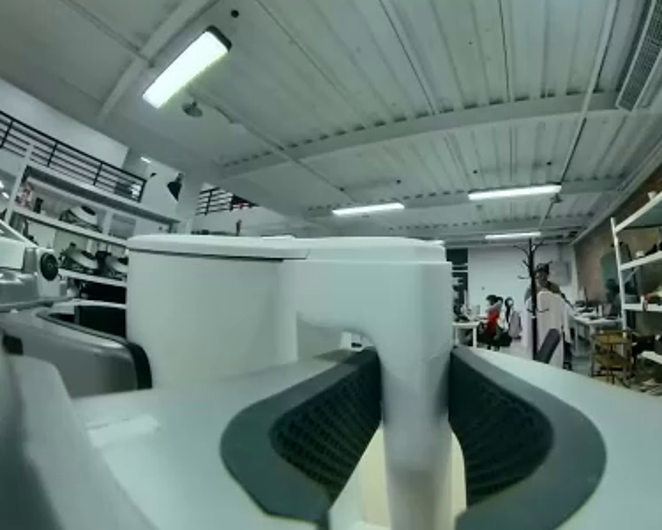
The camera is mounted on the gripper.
- Do you think pixel <594, 166> or pixel <504, 29> is closer to the camera?
- pixel <504, 29>
- Say how far pixel <594, 166> is from pixel <338, 46>. (in m)
- 3.56 metres
- Judging from the image, how far is pixel <322, 143> from pixel <396, 186>? (in m)
- 1.50 metres
- Let me know the depth of pixel <338, 46>. (in m)
- 1.67 metres
- Taking depth into account, what's the distance between pixel <504, 29> and pixel <447, 163>? (in m)
- 2.00 metres
- Depth comparison between pixel <396, 186> and pixel <447, 163>: which is farther?
- pixel <396, 186>
- Who's farther from the camera here, pixel <466, 117> or pixel <322, 143>?
- pixel <322, 143>
